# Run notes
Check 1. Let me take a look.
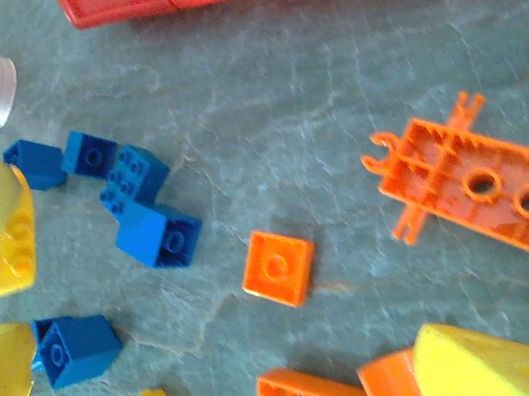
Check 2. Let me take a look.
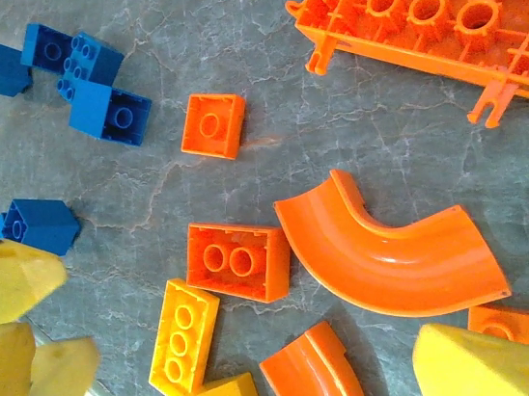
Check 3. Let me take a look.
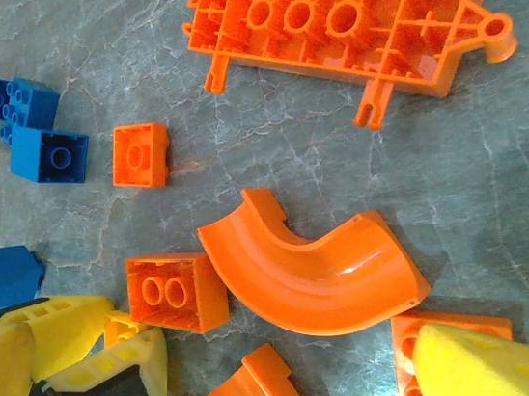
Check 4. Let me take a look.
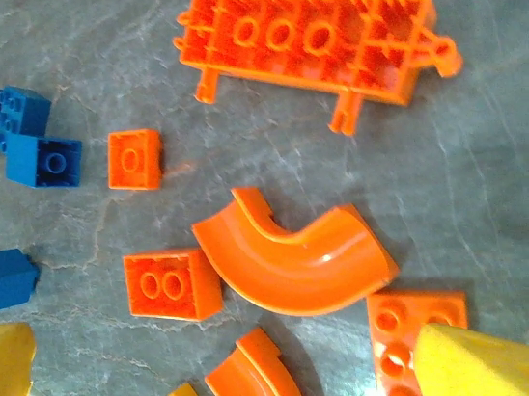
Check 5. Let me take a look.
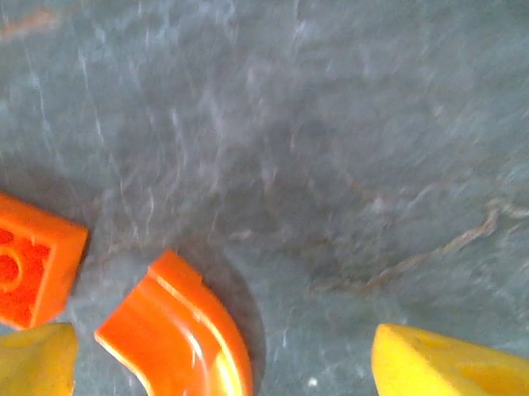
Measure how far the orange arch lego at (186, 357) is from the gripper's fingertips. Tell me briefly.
Around 0.034 m to the orange arch lego at (186, 357).

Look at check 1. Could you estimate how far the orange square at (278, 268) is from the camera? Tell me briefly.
It's 0.193 m away.

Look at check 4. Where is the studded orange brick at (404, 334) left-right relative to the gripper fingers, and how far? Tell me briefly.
Around 0.063 m right.

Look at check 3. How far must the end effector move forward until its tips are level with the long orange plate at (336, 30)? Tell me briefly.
Approximately 0.060 m.

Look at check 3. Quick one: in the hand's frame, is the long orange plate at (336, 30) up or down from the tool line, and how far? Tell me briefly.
0.069 m up in the wrist view.

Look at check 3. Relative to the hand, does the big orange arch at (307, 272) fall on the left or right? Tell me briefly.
The answer is right.

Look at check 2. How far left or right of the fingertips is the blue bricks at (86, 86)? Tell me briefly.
Something like 0.087 m left.

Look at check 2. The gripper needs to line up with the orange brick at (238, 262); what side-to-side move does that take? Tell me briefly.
Estimate: 0.007 m right.

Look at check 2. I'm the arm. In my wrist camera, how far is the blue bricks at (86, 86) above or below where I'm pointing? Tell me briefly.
You need 0.034 m up.

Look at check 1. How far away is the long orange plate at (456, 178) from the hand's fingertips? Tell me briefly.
I'd put it at 0.116 m.

